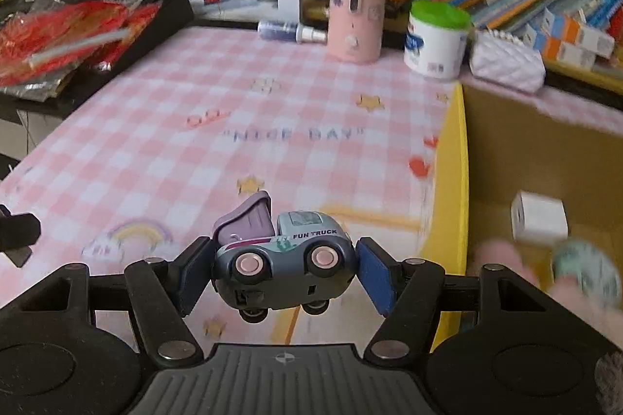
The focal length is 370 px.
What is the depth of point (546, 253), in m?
0.269
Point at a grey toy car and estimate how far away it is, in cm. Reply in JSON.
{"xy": [305, 264], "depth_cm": 12.4}
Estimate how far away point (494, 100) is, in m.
0.255
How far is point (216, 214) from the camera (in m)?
0.324
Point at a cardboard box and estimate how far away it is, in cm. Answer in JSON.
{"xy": [559, 26], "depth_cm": 47.3}
